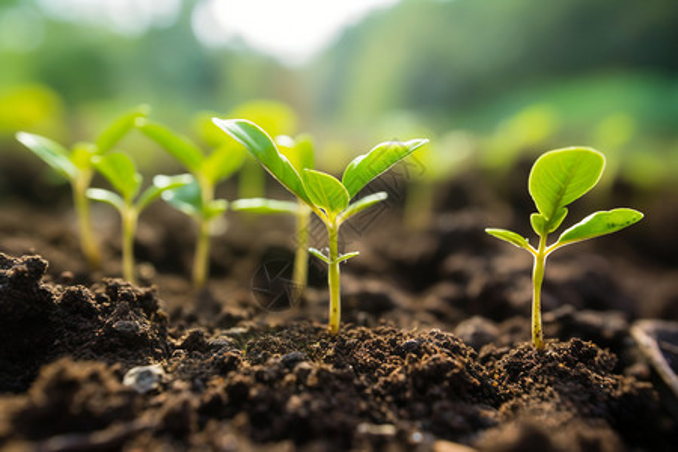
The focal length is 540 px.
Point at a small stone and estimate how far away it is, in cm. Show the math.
Position in the image: (143, 378)
Opposite edges: (122, 381), (163, 374)
Size in the image = sqrt((163 - 122)**2 + (381 - 374)**2) = 42 px
True size ~ 1.2 cm
Depth = focal length * true size / size in the image = 540 * 1.2 / 42 = 15.4 cm
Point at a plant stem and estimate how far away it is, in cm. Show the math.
Position in the image: (538, 294)
Opposite edges: (537, 348), (541, 235)
Size in the image = sqrt((541 - 537)**2 + (348 - 235)**2) = 113 px
True size ~ 3.7 cm
Depth = focal length * true size / size in the image = 540 * 3.7 / 113 = 17.7 cm
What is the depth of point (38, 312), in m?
0.169
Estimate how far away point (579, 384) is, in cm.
16.4
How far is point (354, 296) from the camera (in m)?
0.237
